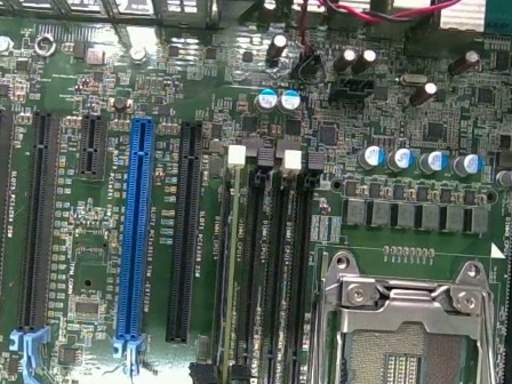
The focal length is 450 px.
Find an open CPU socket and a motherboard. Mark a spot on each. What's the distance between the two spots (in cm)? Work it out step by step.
Open CPU socket: at (406, 367), depth ≈ 18.7 cm
Motherboard: at (80, 276), depth ≈ 19.0 cm
Gap across the image ≈ 14.2 cm
Depth gap = 19.0 - 18.7 = 0.3 cm
Distance = √(gap across the image² + depth gap²) = √(14.2² + 0.3²) = 14.2 cm
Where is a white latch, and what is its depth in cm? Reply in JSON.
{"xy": [234, 156], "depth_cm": 17.3}
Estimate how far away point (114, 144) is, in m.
0.19
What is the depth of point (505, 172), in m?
0.19
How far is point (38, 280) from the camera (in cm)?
18.9
